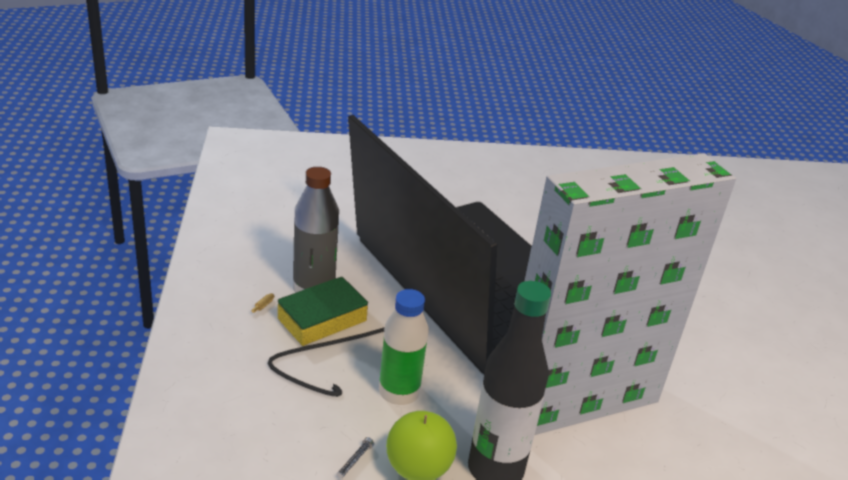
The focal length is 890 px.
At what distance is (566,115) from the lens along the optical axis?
135.82 inches

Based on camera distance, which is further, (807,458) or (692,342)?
(692,342)

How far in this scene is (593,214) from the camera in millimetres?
804

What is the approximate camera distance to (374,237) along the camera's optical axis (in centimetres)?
117.5

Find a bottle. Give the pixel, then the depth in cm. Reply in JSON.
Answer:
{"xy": [404, 349], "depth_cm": 93.6}

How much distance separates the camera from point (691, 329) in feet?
3.752

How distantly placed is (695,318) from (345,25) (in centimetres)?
308.0

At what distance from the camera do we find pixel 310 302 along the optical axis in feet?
3.484

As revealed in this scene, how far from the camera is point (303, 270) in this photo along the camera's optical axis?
1.093 metres

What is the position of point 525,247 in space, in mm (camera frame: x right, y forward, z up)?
(140, 1237, -10)

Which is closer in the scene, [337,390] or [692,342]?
[337,390]

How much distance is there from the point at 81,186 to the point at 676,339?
86.60 inches

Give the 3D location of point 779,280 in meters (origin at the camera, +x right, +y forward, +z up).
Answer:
(0.499, 1.254, -0.057)

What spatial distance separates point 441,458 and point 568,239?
24.7cm

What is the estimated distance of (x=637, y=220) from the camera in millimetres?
833

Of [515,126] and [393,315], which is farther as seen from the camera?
[515,126]

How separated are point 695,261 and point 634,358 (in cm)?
12.8

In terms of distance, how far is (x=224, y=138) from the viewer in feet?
4.674

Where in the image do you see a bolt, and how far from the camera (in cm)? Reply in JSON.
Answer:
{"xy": [356, 456], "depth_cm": 90.5}
